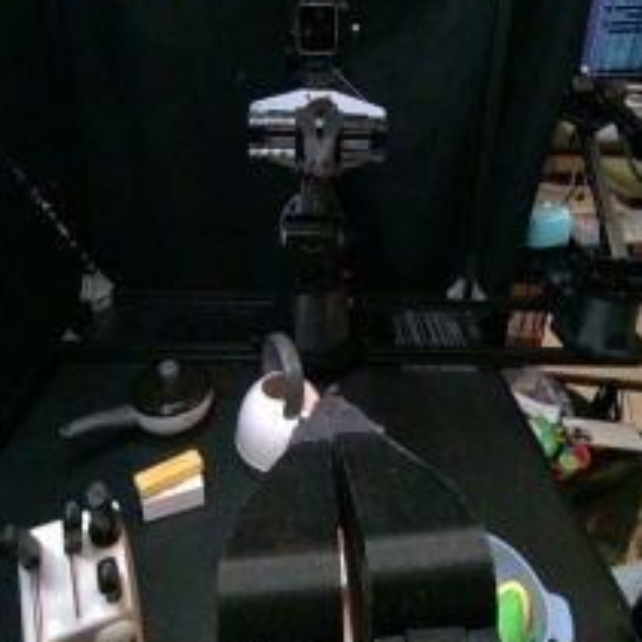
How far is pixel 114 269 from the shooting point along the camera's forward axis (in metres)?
0.864

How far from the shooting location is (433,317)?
84.3 cm

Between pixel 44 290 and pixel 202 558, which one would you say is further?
pixel 44 290

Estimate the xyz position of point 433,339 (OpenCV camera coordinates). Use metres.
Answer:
(0.186, 0.023, 0.789)

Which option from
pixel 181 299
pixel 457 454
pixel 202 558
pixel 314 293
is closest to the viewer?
pixel 202 558

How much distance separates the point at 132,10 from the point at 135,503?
0.562 meters

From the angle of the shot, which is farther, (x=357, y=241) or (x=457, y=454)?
(x=357, y=241)

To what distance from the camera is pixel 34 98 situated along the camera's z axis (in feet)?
2.248

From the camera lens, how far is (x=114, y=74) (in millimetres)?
767

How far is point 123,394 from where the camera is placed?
0.646m

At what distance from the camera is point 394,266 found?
903mm

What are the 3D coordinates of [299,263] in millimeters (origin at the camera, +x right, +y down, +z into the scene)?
(-32, -65, 723)

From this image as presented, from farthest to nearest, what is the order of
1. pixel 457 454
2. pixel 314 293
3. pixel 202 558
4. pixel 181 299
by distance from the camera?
pixel 181 299 → pixel 314 293 → pixel 457 454 → pixel 202 558

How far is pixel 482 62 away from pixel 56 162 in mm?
689

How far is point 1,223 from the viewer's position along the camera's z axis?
0.607 metres

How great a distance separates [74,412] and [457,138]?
0.677 metres

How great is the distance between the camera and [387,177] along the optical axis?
0.849m

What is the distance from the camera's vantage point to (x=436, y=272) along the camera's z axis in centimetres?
91.2

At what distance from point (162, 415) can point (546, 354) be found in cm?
60.0

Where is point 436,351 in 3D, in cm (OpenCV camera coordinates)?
(17.8, 3.6, 73.4)

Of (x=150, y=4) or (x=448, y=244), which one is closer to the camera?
(x=150, y=4)

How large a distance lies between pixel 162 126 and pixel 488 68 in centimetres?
54.2

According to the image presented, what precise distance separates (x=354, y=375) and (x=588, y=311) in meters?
0.409
